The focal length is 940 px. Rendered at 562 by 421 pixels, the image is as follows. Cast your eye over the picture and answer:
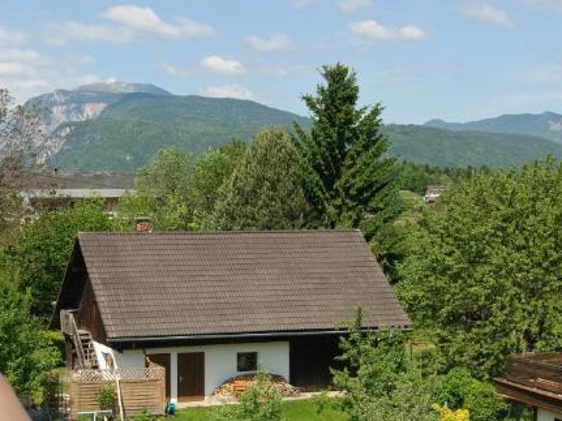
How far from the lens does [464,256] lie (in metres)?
23.7

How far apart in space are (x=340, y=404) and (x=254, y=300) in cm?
627

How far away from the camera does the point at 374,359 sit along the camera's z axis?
21234 mm

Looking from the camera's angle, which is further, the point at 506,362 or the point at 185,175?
the point at 185,175

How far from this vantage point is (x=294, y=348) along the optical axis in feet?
90.5

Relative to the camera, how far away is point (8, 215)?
110 feet

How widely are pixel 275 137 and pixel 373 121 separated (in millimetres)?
6905

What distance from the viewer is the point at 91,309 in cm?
2761

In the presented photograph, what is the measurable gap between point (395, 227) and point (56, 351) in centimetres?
2002

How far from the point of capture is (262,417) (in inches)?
747

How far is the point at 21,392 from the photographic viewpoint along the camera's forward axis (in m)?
20.1

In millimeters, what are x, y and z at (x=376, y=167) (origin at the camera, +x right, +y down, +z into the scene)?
(3808, -1741, 39796)

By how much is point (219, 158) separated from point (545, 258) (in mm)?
37366

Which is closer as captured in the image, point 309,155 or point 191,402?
point 191,402

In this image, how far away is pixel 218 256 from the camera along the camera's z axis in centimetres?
2923

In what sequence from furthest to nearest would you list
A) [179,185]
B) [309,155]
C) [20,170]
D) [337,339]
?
[179,185], [309,155], [20,170], [337,339]

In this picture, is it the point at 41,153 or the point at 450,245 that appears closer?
the point at 450,245

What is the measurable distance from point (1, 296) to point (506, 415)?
12929 millimetres

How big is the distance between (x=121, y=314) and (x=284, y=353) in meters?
4.92

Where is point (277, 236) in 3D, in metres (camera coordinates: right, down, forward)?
(-0.15, 0.85, 30.89)

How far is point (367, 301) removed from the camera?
93.9 ft

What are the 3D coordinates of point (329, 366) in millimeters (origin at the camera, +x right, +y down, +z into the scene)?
(1332, 4419, 27001)

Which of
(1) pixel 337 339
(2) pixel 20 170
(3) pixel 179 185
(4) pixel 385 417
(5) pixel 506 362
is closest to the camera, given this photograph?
(4) pixel 385 417
